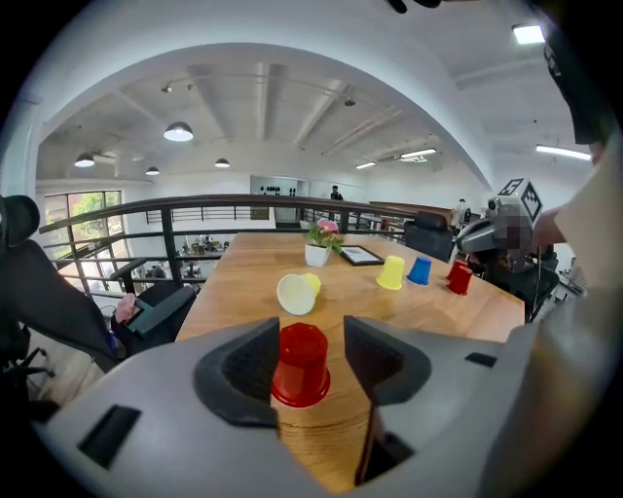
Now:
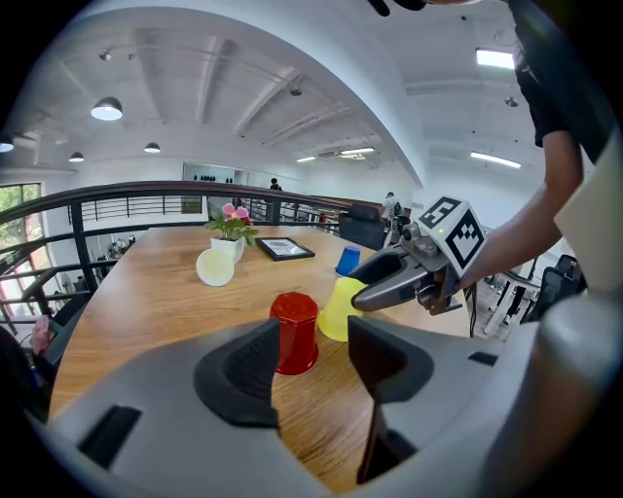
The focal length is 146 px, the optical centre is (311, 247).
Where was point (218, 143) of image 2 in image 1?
[281, 156]
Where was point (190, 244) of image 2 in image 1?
[279, 248]
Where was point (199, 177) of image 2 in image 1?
[265, 188]
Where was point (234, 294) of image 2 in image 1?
[328, 289]
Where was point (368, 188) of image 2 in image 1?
[432, 192]
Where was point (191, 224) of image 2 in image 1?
[271, 230]
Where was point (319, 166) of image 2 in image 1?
[379, 172]
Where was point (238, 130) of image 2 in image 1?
[298, 143]
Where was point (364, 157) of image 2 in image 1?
[426, 159]
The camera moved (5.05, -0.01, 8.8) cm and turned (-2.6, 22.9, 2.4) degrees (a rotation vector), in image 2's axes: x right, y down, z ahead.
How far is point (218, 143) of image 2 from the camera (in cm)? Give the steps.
Match in image 1: (281, 156)
Lens distortion: too large to triangulate
Depth by eye ~ 393.8 cm
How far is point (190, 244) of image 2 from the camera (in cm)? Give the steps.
Match in image 1: (279, 248)
Lens distortion: too large to triangulate
Depth by eye ~ 41.2 cm
